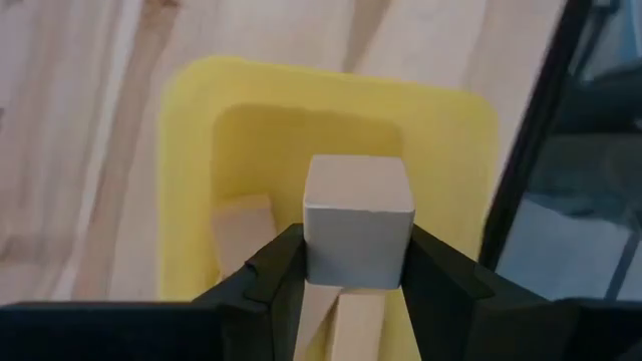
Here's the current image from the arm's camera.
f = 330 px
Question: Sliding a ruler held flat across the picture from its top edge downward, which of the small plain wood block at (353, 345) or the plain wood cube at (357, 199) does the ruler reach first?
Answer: the plain wood cube

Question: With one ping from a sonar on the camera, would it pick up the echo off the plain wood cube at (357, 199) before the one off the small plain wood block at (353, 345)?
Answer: yes

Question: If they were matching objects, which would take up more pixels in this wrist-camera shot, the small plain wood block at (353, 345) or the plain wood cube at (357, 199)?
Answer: the plain wood cube

